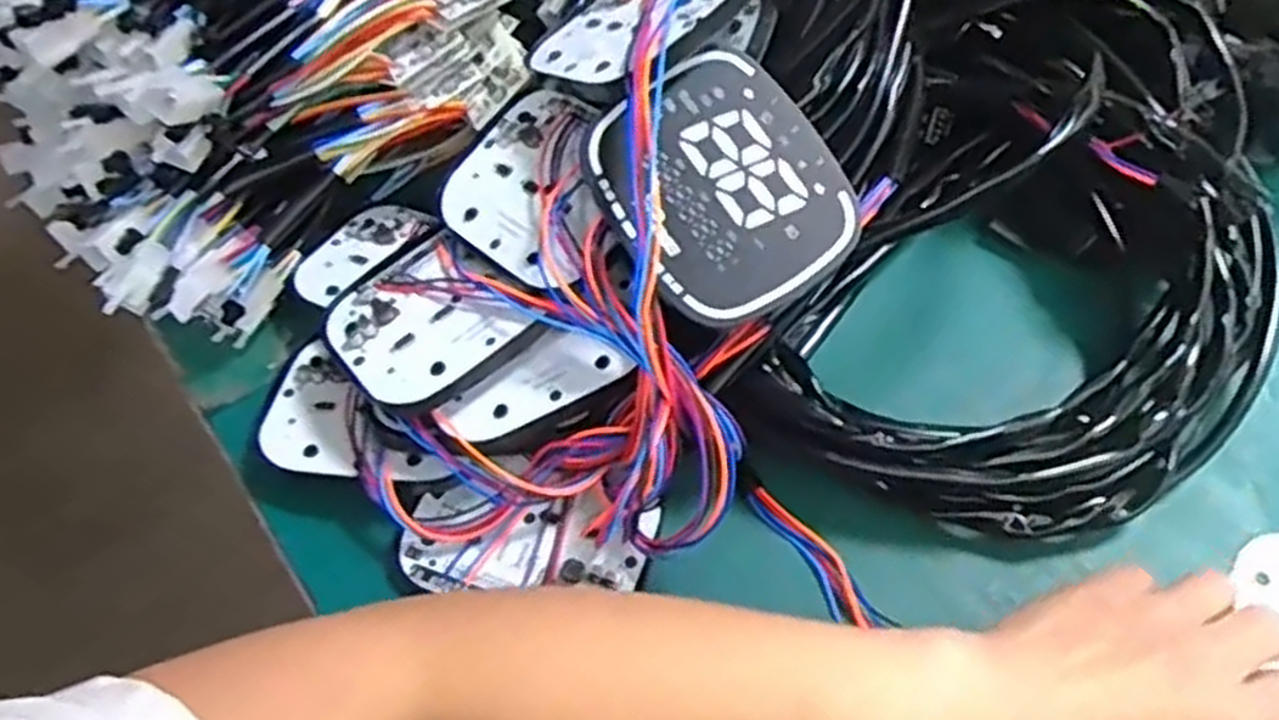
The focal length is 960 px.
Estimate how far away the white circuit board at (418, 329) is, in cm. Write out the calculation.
Endpoints: (354, 380), (499, 271)
True size ≈ 8.0 cm
Apparent size = √((499 - 354)² + (380 - 271)²) = 181 px
Distance = focal length × true size / apparent size = 960 × 8.0 / 181 = 42.4 cm
